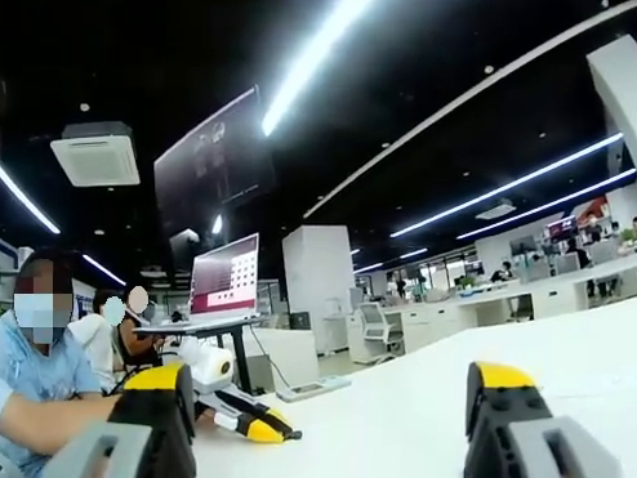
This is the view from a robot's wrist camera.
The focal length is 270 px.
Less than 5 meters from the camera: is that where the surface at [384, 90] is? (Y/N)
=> Y
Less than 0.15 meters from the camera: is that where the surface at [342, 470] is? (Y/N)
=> N
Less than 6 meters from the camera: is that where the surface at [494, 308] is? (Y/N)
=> Y
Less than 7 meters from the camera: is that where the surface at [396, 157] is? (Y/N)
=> Y
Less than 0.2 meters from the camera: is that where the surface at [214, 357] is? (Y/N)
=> N
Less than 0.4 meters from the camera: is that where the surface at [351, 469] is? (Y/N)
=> Y
